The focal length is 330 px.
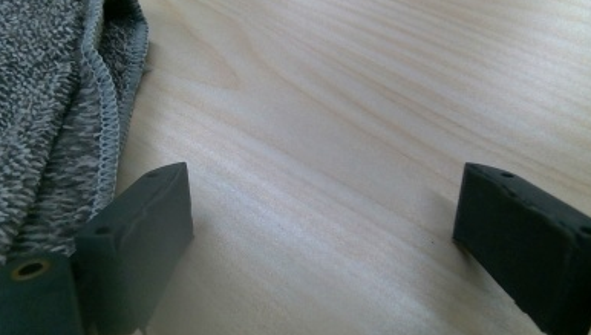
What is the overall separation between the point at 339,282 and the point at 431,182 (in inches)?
1.76

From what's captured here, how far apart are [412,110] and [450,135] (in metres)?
0.02

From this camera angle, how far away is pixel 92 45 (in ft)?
0.36

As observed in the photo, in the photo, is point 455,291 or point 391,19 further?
point 391,19

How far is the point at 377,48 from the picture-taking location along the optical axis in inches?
5.41

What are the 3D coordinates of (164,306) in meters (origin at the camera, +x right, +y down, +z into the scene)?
(-0.036, 0.039, 0.092)

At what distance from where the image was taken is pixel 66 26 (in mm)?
112

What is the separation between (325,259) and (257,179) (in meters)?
0.03

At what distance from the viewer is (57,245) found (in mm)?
82

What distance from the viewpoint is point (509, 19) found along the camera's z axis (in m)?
0.14

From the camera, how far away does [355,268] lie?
0.10 m

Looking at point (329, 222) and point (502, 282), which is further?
point (329, 222)

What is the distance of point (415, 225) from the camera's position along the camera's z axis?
10.3 cm

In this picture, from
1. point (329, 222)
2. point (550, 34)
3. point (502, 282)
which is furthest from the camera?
point (550, 34)

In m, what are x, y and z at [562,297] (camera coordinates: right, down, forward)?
(0.050, 0.024, 0.062)

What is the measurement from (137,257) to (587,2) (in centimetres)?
20.5

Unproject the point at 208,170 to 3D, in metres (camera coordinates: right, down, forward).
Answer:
(-0.029, 0.001, 0.112)

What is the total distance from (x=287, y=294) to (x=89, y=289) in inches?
2.05

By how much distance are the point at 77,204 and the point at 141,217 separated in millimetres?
42

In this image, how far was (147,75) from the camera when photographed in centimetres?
13.1

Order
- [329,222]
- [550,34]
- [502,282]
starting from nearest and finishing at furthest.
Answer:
1. [502,282]
2. [329,222]
3. [550,34]

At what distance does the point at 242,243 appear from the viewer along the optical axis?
101 mm

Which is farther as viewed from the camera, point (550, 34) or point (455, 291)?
point (550, 34)
